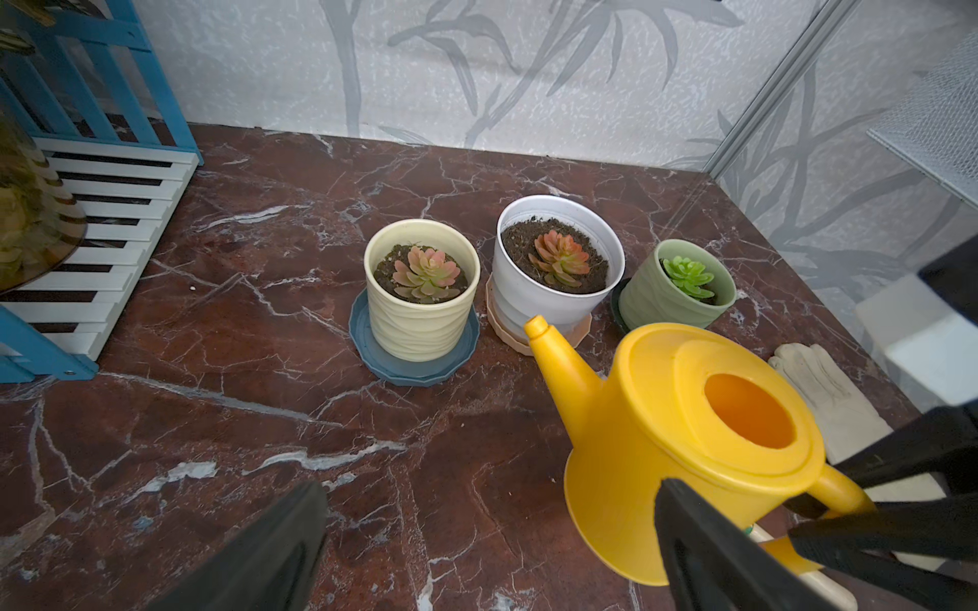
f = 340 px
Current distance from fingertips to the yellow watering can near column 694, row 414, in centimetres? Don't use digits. Eleven centimetres.
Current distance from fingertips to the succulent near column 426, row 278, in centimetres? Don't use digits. Twenty-four centimetres.
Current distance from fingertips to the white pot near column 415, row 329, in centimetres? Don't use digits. Twenty-two centimetres.
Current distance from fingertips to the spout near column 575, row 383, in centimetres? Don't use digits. Thirteen centimetres.
